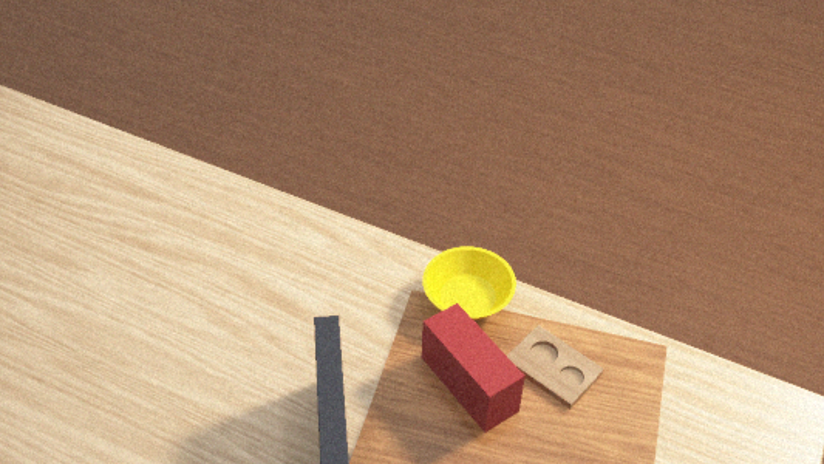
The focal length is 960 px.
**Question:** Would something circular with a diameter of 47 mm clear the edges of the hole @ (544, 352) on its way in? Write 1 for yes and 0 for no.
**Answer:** 0

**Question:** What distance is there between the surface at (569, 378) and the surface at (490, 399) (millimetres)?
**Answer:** 121 mm

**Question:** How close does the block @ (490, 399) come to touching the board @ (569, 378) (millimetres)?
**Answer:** 25 mm

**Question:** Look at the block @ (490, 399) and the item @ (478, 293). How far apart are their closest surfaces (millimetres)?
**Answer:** 7 mm

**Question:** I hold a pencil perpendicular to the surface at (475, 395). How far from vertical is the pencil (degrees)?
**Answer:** 89°

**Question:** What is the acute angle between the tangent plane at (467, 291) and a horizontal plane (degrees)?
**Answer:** 0°

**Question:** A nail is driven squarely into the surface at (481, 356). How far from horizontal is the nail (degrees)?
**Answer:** 90°

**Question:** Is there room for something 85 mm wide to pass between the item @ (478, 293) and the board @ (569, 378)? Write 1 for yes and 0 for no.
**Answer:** 0

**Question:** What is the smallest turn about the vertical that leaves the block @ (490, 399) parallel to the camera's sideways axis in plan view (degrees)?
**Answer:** 55°

